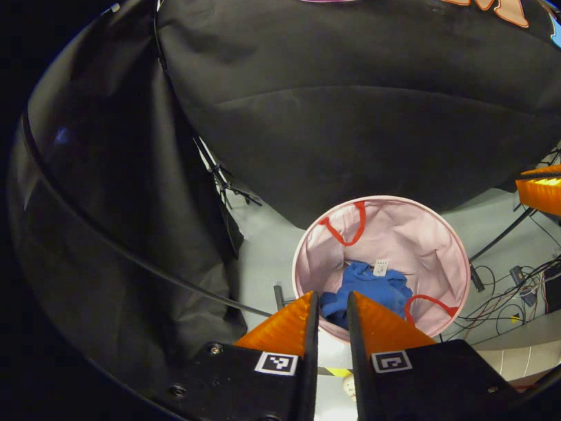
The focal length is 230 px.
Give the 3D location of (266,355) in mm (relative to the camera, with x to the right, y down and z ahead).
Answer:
(-10, 64, 69)

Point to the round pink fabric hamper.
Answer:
[435,251]

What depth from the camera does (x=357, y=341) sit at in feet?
0.268

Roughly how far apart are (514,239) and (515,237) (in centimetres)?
1.5

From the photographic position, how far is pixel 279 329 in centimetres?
10.2

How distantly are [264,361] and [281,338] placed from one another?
2.9 cm

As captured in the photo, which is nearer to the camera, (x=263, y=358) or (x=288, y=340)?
(x=263, y=358)

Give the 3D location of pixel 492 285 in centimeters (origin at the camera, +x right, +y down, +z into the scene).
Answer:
(72.1, 33.1, 46.6)

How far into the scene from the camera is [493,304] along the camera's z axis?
17.07 inches

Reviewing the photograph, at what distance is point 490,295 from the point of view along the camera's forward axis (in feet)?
1.490

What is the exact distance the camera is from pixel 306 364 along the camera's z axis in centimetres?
7.0

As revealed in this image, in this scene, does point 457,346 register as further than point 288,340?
No

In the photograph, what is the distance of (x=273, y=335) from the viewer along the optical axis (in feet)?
0.314

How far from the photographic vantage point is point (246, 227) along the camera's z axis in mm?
854

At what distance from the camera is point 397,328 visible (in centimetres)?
8.7

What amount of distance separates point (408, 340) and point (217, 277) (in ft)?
2.352

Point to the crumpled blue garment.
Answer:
[366,289]

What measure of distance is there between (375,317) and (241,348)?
0.075 meters
